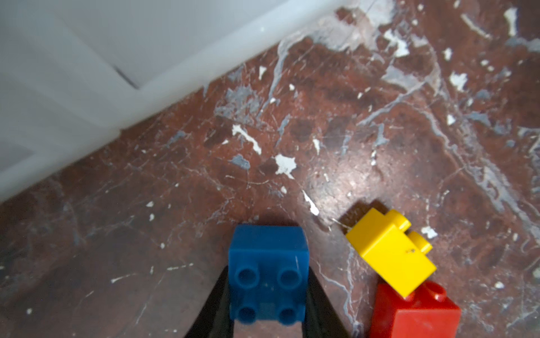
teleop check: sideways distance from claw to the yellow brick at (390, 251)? right: 5.2 centimetres
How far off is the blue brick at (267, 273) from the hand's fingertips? 2.5 centimetres
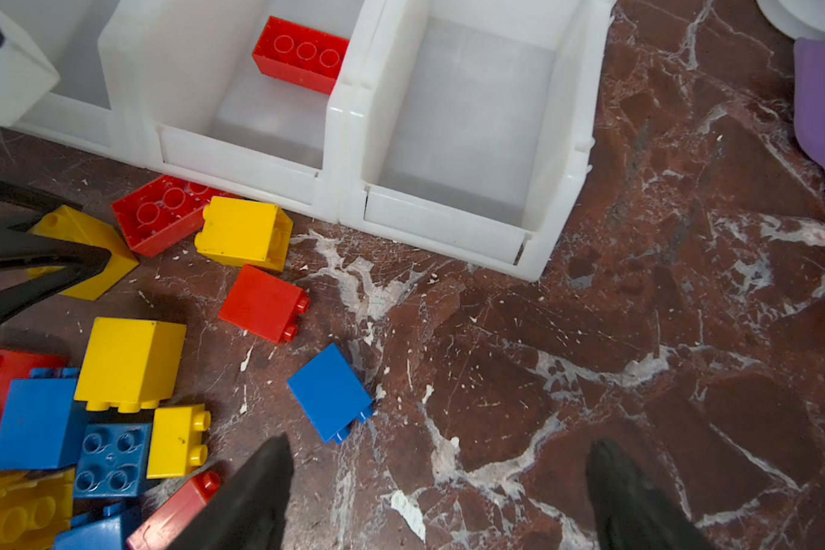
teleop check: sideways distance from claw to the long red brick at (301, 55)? left: 9.4 centimetres
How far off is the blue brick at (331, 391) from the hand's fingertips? 14.8 centimetres
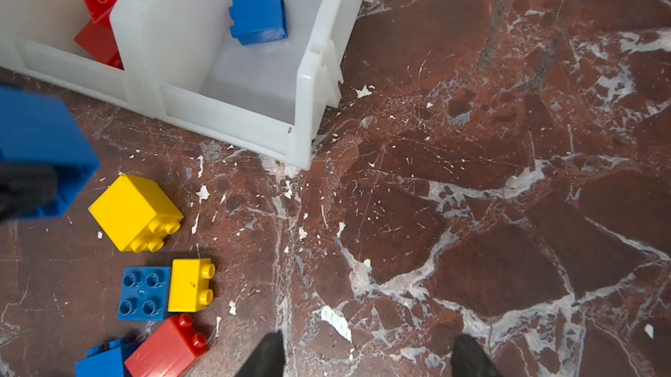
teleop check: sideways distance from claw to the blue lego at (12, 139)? left: 12.7 centimetres
